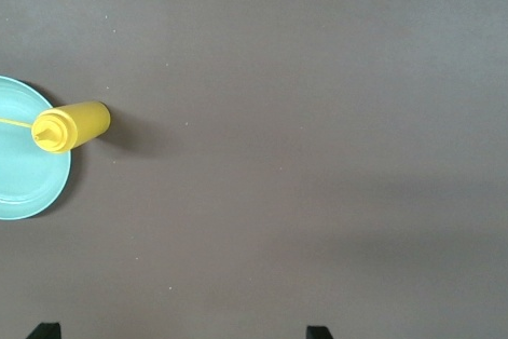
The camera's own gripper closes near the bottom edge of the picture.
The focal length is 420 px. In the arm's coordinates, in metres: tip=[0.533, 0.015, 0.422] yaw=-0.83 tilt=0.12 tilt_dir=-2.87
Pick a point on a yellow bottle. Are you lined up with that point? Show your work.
Yellow bottle: at (70, 125)
Spot straight below the gripper: (219, 160)
Offset right in the picture ≈ -0.150 m
Offset up in the picture ≈ 0.060 m
Picture right, in the arm's axes = (cos(yaw), sin(yaw)) = (cos(-0.83), sin(-0.83)) = (0.675, -0.738)
Picture up, in the arm's axes = (-sin(yaw), cos(yaw)) = (0.738, 0.675)
Move = offset right · picture right + offset up · picture up = -0.150 · (0.675, -0.738) + 0.060 · (0.738, 0.675) = (-0.057, 0.151) m
New position = tip + move = (0.533, 0.015) + (-0.057, 0.151) = (0.476, 0.166) m
Distance to move = √((-0.057)² + 0.151²) = 0.161 m
Lined up (within 0.02 m)? 0.161 ≥ 0.02, so no
